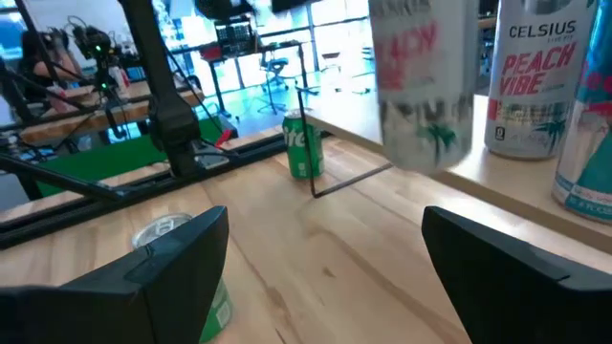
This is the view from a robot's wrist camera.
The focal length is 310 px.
After mirroring the image left-to-right, on which side of the gripper, right or left, would the silver-topped can @ 424,29 sit?
Left.

To carry something from the blue-tabbed can @ 583,178 over to the green can @ 292,123, which direction in the camera image does the arm travel, left or right?
Left.

Which way, leftward or rightward in the camera's view, must the silver-topped can @ 424,29 be slid to knock into the green can @ 292,123?
Leftward.

If this scene were split into depth-ordered layers for compositing, would the layer for the green can @ 292,123 sit below the layer for the blue-tabbed can @ 583,178?
Yes.

Which way should the blue-tabbed can @ 583,178 slide to reach the nearer side edge of the photo, right or left?
Right.

